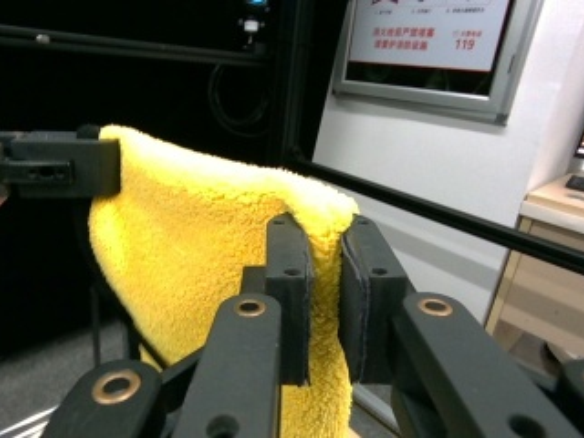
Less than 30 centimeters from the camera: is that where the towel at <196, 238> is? yes
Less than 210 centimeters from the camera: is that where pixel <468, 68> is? yes
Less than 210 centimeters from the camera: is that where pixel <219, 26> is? yes
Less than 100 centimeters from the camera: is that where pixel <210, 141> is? no
